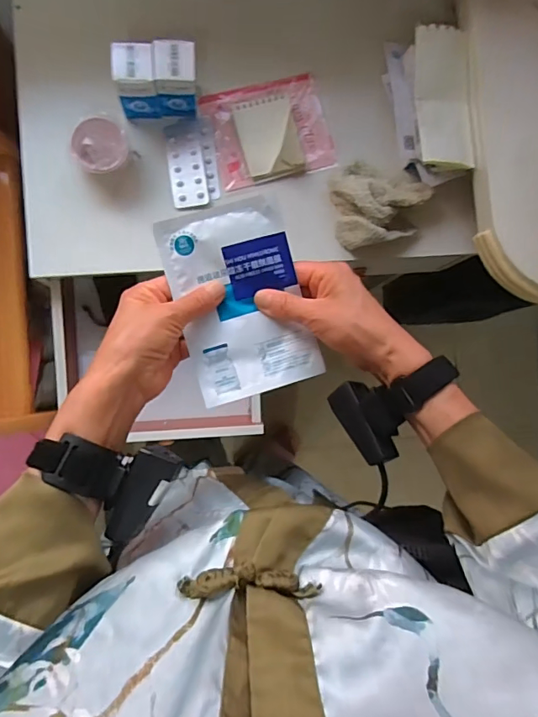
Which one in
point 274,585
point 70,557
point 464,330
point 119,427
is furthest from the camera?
point 464,330

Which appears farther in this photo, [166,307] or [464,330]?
[464,330]

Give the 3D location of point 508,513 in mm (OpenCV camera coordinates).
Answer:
(165, 107, 331)

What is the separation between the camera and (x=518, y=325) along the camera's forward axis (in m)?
1.390

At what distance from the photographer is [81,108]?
608 mm

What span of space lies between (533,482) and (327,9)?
64.6cm

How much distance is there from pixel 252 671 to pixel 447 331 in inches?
55.96

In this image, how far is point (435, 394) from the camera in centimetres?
36.4

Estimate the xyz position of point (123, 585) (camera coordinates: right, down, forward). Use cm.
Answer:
(-7.9, 12.4, 26.2)

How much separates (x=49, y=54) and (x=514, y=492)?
0.685 m

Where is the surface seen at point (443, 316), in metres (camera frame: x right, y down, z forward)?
(0.404, -0.096, 1.115)

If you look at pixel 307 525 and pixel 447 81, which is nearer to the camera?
pixel 307 525

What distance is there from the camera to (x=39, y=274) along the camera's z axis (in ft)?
1.964

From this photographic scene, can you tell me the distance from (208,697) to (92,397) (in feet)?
0.655

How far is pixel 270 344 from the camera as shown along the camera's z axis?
420mm

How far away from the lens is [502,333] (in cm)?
142.5

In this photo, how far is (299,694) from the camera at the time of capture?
0.235 meters

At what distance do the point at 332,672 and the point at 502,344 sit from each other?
137.2 centimetres

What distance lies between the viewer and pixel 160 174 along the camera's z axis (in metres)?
0.611

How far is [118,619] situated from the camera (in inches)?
9.67

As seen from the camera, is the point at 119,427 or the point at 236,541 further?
the point at 119,427

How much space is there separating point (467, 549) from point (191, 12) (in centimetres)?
68.5

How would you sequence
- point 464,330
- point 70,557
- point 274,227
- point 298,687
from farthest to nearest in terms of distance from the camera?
1. point 464,330
2. point 274,227
3. point 70,557
4. point 298,687
